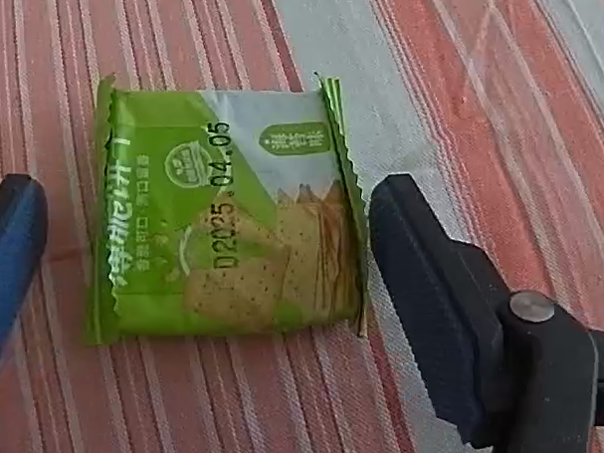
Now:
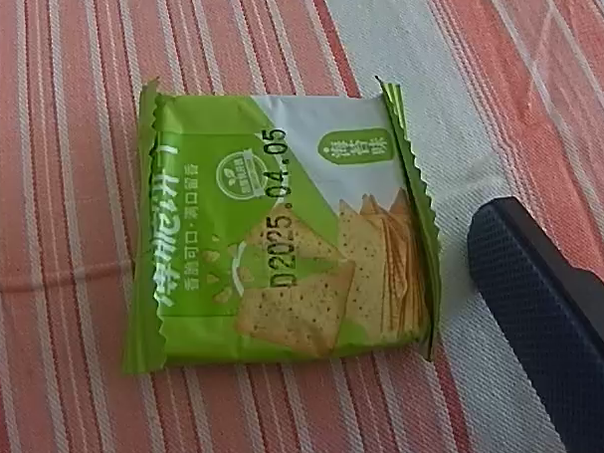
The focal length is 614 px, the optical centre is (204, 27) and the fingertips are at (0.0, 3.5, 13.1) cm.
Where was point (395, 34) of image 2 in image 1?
[336, 31]
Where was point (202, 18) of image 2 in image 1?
[156, 16]
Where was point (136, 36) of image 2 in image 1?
[95, 34]
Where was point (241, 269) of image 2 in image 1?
[187, 251]
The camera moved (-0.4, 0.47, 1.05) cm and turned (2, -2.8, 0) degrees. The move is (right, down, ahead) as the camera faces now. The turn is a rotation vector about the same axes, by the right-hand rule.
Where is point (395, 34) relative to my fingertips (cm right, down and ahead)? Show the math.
Match in image 1: (336, 31)
Lens distortion: too large to triangulate
Depth by eye ≈ 13.8 cm
Right of the camera = (x - centre x) * depth / focal length = (395 - 204) * 13.8 / 614 = 4.3 cm
Down from the camera = (y - centre y) * depth / focal length = (34 - 27) * 13.8 / 614 = 0.2 cm
From the fingertips = (right, down, depth) - fingertips = (4.3, 0.2, 13.8) - (0.0, 3.5, 13.1) = (4.3, -3.3, 0.7) cm
Would closing now pinch that exact spot? no
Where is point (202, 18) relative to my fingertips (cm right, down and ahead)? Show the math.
Match in image 1: (156, 16)
Lens distortion: small
Corrected for the turn = (156, 16) rotated by (-2, 2.8, 0) degrees = (186, 37)
Shift in y = 37 - 18 = 19 px
Pixels from centre = 37 - 27 = 10 px
Depth = (focal length * move down - pixels from centre * move ahead) / shift = (614 * 0.47 - 10 * 1.05) / 19 = (288.58 - 10.5) / 19 = 278.08 / 19 = 14.6 cm
Right of the camera = (x - centre x) * depth / focal length = (202 - 204) * 14.6 / 614 = 0.0 cm
Down from the camera = (y - centre y) * depth / focal length = (18 - 27) * 14.6 / 614 = -0.2 cm
From the fingertips = (right, down, depth) - fingertips = (0.0, -0.2, 14.6) - (0.0, 3.5, 13.1) = (0.0, -3.7, 1.5) cm
Would closing now pinch that exact spot? no
